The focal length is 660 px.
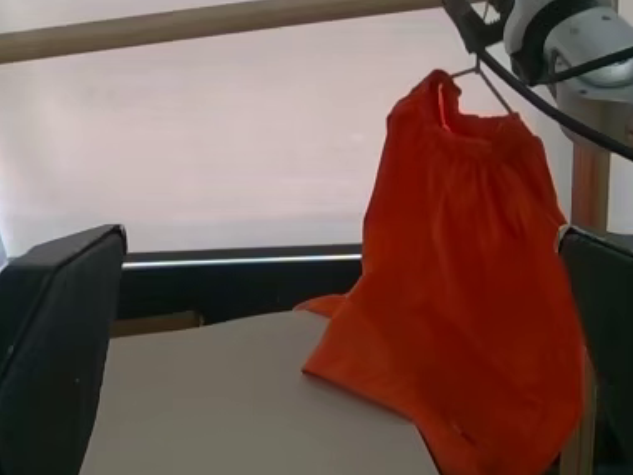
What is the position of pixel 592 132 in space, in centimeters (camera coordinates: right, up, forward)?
(14.9, 5.8, 36.2)

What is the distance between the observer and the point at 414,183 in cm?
63.1

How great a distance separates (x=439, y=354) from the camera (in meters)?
0.595

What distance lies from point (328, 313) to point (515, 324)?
0.654 feet

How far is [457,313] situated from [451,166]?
13.2 centimetres

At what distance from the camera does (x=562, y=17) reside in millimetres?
360

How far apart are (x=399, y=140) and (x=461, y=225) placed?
100mm

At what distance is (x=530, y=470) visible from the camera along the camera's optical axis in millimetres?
564

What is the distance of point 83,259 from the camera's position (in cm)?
8.4

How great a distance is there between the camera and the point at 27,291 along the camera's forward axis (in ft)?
0.241

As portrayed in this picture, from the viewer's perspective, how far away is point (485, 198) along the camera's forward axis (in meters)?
0.587

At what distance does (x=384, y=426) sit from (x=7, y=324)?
1.621ft

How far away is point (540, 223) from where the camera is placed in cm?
57.3

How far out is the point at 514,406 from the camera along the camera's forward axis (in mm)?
577

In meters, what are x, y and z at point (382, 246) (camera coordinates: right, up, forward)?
(0.063, -0.008, 0.639)

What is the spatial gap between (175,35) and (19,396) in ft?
2.055

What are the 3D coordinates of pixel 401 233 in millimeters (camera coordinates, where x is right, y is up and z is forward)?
(80, 5, 632)

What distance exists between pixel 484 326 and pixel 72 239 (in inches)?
21.17
